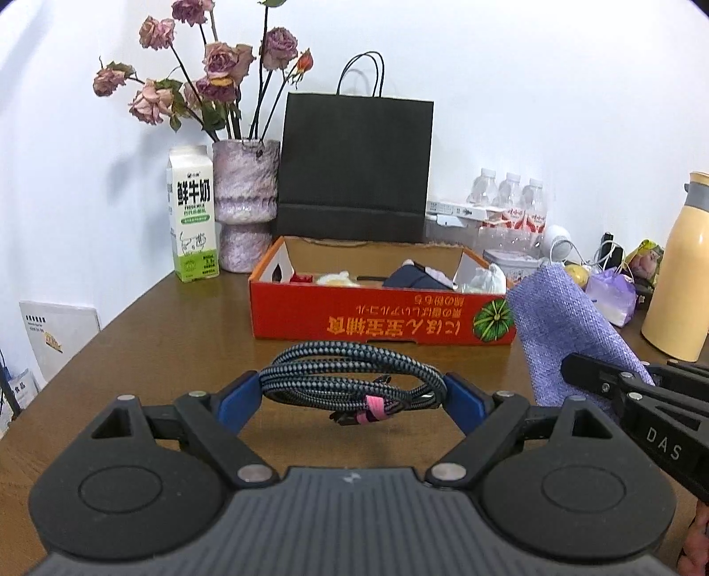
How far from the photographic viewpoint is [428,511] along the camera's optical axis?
48 mm

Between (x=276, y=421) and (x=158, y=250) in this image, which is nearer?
(x=276, y=421)

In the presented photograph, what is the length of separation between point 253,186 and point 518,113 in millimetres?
577

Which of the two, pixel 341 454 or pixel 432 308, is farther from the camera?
pixel 432 308

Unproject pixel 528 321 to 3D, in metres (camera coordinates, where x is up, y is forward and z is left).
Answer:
(-0.017, 0.196, -0.117)

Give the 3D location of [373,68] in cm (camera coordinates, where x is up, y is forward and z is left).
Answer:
(45.4, 54.7, -4.3)

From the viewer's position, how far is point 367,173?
525mm

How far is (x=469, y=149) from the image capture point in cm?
61.4

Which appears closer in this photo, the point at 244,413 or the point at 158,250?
the point at 244,413

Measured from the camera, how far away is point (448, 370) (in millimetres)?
334

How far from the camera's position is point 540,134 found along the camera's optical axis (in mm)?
596

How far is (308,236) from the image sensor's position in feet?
1.832

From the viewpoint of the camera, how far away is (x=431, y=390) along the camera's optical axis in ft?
0.441

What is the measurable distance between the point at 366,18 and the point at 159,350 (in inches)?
27.45

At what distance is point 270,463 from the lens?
21.1cm

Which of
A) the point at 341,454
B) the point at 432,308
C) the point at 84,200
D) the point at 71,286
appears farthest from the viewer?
the point at 71,286

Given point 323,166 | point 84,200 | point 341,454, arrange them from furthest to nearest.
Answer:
1. point 84,200
2. point 323,166
3. point 341,454

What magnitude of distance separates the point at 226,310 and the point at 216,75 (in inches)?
13.40

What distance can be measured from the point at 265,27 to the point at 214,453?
20.16 inches

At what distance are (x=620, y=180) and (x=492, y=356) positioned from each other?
722 millimetres

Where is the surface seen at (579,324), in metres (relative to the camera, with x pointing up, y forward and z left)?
(-0.017, 0.159, -0.132)

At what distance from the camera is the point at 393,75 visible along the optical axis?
0.554m

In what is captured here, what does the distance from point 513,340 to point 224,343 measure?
354 millimetres
